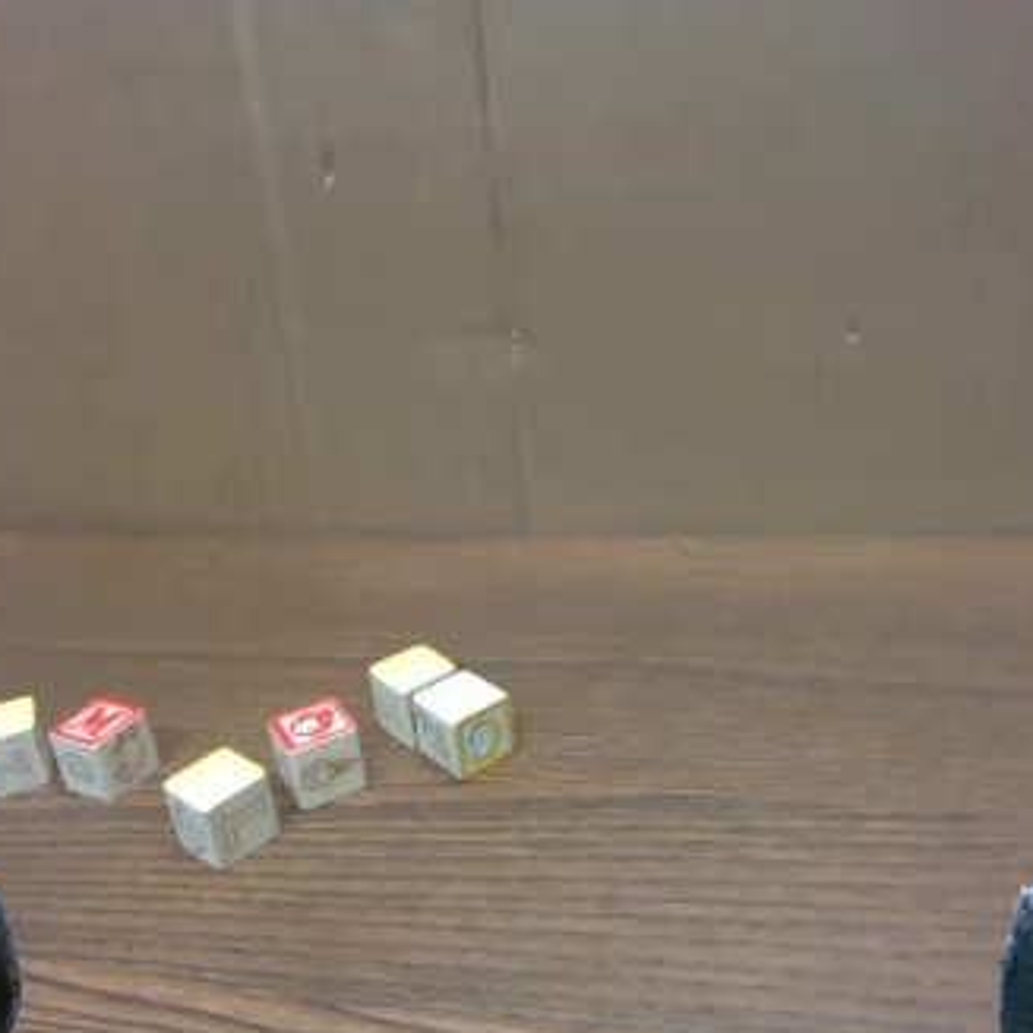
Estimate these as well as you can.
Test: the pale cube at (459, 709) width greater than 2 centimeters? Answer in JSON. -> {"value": true}
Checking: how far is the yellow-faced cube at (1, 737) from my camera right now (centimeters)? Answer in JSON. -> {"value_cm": 44.4}
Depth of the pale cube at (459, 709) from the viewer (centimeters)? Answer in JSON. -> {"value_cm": 42.7}
